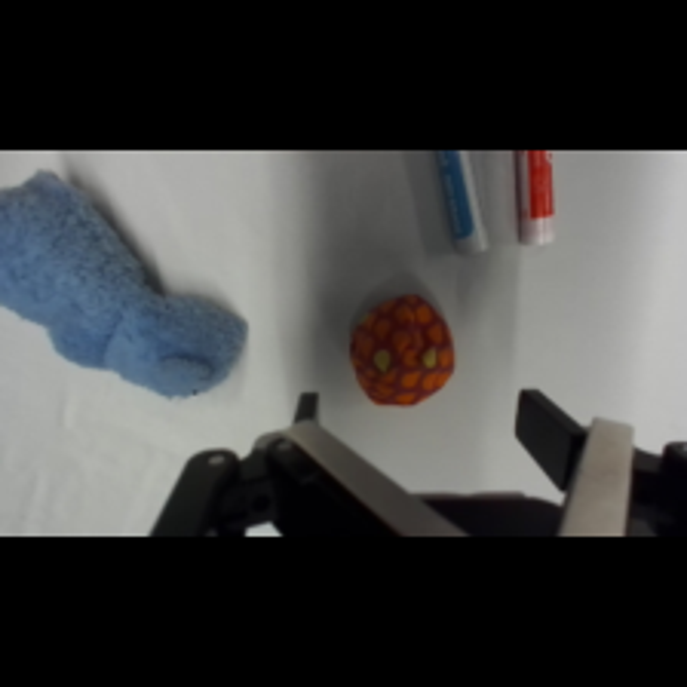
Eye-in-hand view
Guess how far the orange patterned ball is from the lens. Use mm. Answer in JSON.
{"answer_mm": 211}
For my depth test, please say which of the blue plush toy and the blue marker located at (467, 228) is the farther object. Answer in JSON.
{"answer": "blue marker"}
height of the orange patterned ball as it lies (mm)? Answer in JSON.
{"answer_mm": 49}
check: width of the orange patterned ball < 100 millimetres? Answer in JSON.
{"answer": true}
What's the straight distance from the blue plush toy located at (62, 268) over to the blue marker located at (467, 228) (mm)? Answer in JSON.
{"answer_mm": 223}
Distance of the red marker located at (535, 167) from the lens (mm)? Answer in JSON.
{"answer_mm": 215}
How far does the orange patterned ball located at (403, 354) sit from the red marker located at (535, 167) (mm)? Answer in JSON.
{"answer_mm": 134}
